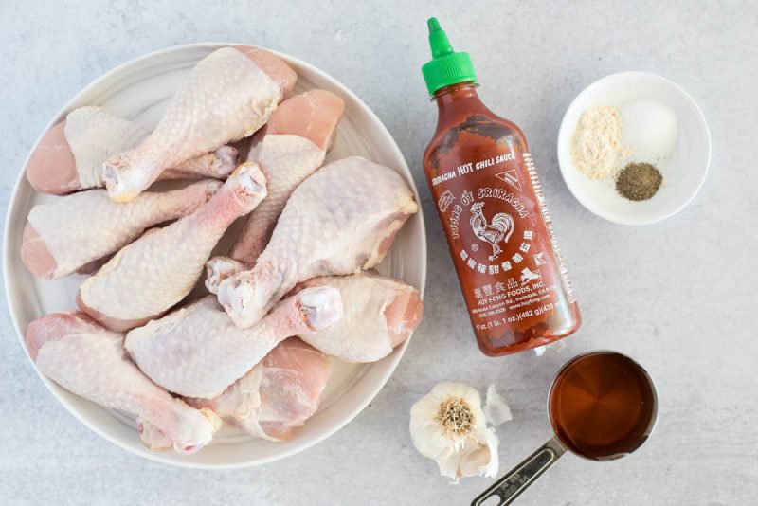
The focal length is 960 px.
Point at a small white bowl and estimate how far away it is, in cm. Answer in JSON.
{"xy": [672, 167], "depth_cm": 67.5}
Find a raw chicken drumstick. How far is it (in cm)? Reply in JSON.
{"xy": [220, 343], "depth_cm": 59.3}
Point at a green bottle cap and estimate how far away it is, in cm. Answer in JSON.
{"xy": [444, 62], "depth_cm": 59.5}
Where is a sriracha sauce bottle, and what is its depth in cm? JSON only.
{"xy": [493, 214], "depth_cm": 60.1}
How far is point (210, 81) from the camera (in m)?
0.608
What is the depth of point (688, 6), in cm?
68.6
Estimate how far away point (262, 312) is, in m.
0.599
